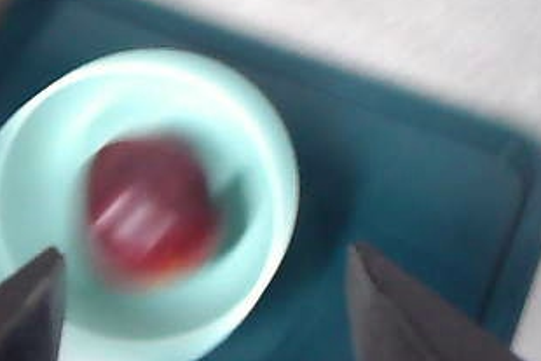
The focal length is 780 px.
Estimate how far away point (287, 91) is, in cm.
35.5
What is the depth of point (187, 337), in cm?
27.8
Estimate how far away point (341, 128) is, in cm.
34.5
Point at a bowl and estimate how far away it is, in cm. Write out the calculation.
Position in the image: (124, 337)
Opposite edges: (24, 105), (245, 313)
Size in pixels = sqrt((245 - 24)^2 + (313 - 105)^2) = 303 px
Actual size: about 11.7 cm
Depth = focal length * actual size / size in pixels = 780 * 11.7 / 303 = 30.1 cm
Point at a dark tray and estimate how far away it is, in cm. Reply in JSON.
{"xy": [442, 185], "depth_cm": 32.8}
